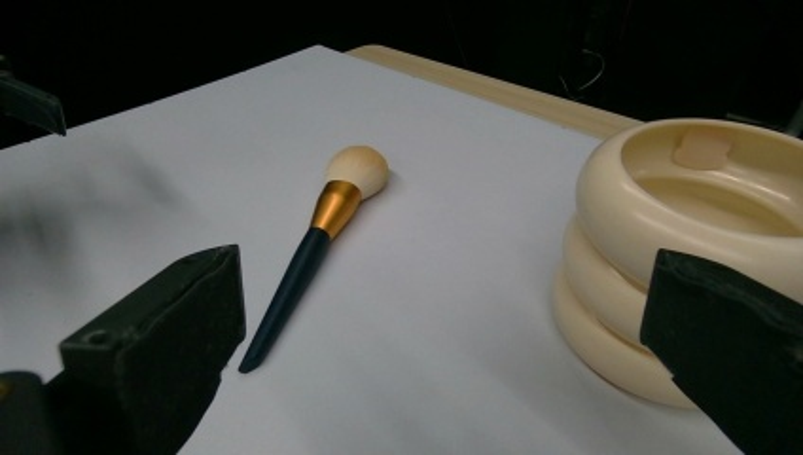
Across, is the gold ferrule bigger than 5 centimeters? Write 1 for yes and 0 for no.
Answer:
0
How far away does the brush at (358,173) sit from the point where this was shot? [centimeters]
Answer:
30.4 centimeters
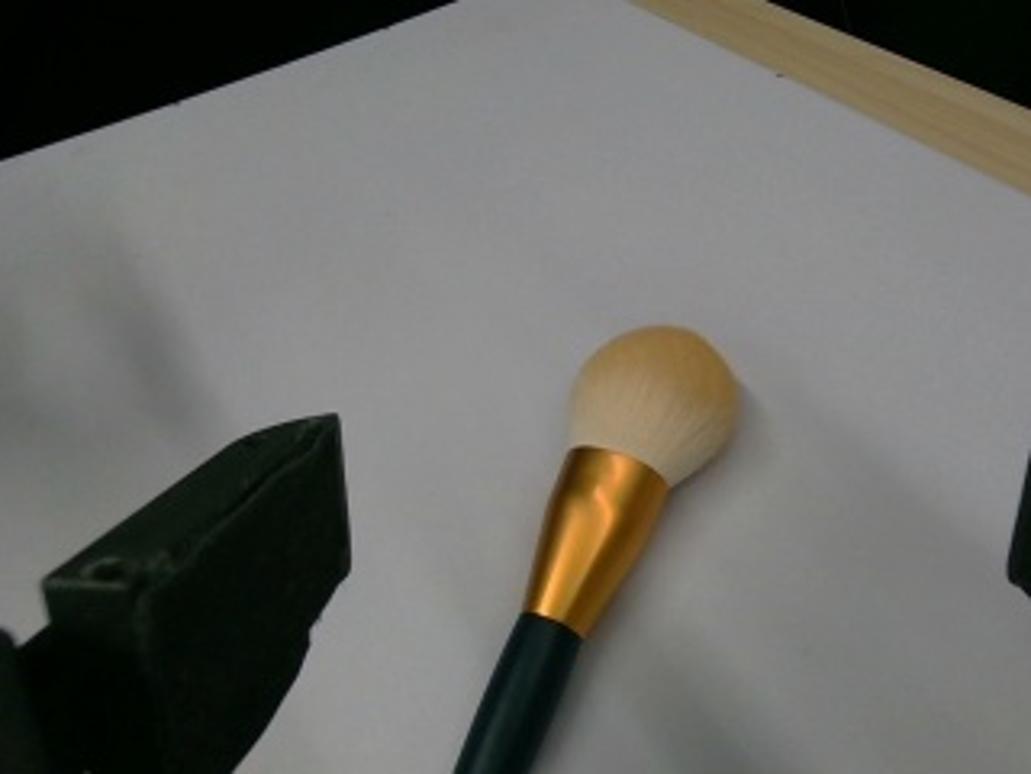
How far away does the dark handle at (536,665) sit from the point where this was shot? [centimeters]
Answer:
16.1 centimeters
